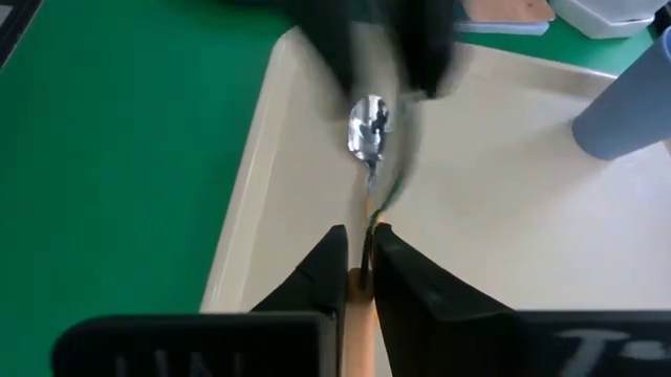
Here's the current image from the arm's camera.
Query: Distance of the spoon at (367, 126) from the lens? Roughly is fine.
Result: 291 mm.
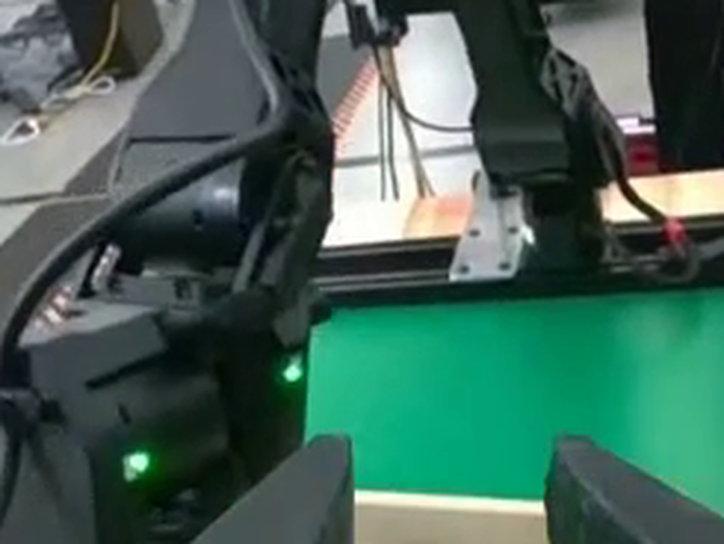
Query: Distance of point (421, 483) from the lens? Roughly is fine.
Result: 556 mm.
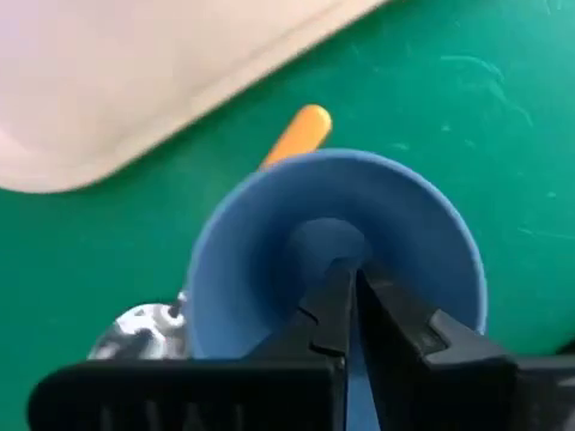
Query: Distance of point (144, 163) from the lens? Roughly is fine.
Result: 215 mm.
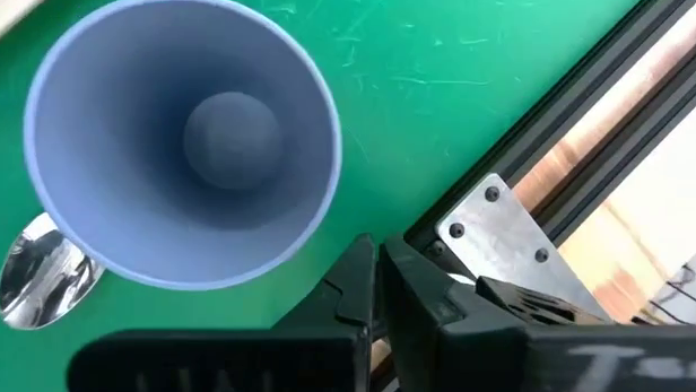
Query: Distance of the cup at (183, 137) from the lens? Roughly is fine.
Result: 185 mm.
